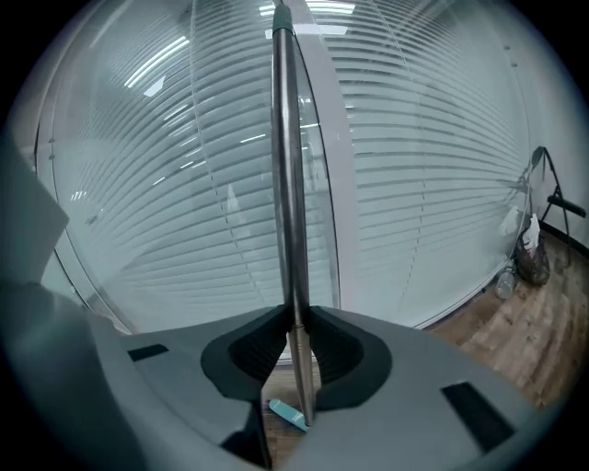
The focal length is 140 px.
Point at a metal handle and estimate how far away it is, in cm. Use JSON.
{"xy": [287, 155], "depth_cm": 8.2}
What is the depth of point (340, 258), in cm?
20.5
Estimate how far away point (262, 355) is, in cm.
7.8
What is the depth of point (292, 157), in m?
0.083
